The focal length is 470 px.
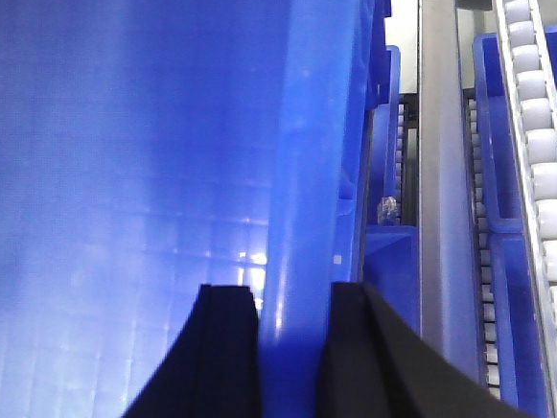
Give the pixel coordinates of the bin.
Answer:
(508, 165)

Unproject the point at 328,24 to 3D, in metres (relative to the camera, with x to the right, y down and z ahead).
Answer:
(0.012, -0.046, 0.115)

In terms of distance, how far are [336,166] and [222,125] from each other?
0.183m

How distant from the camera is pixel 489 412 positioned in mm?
67

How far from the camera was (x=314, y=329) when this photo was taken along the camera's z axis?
91mm

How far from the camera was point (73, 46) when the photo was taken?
0.969 ft

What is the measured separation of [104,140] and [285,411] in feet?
0.785

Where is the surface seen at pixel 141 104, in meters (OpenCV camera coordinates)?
(-0.085, -0.064, 0.286)

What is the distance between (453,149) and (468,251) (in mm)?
83

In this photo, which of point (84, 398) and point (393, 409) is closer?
point (393, 409)

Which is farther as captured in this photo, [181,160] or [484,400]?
[181,160]

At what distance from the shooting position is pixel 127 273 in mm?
279

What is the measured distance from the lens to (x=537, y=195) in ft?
1.266

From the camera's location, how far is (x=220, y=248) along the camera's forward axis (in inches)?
10.66

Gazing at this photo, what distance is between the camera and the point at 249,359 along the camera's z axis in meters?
0.086

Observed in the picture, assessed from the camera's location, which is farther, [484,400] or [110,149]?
[110,149]

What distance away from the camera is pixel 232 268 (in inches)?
10.57

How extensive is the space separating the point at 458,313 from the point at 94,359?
22.3 cm
